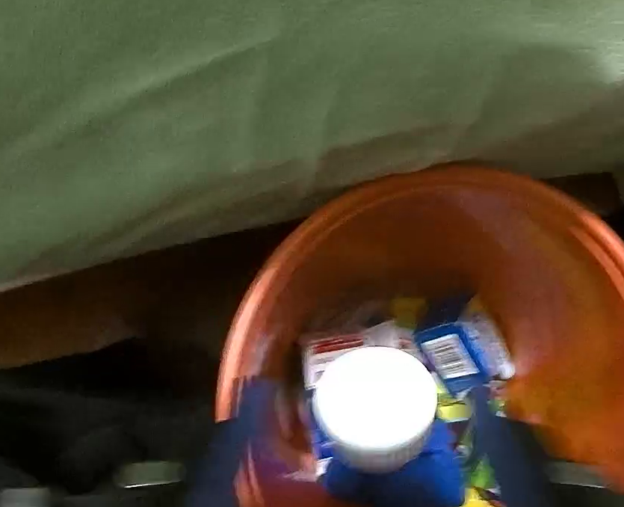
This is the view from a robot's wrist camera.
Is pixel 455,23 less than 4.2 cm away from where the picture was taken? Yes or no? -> No.
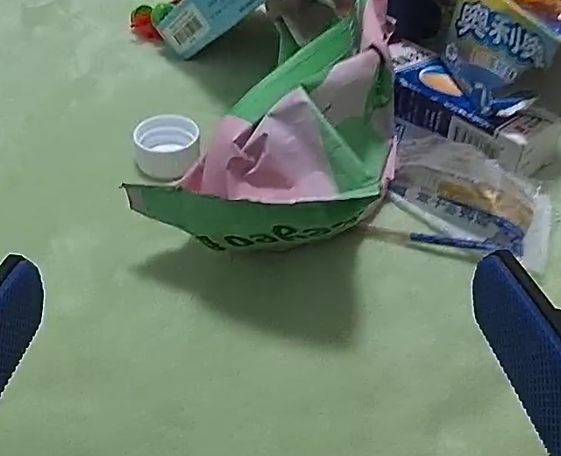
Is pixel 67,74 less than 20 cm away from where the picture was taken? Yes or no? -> No.
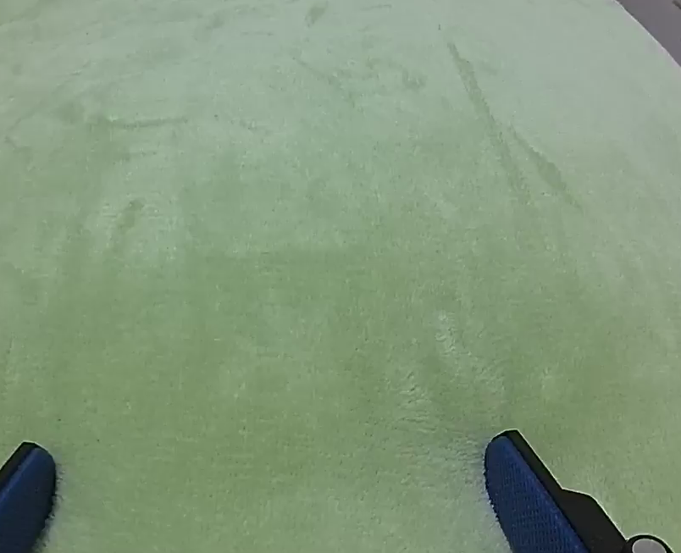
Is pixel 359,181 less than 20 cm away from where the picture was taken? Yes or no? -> Yes.
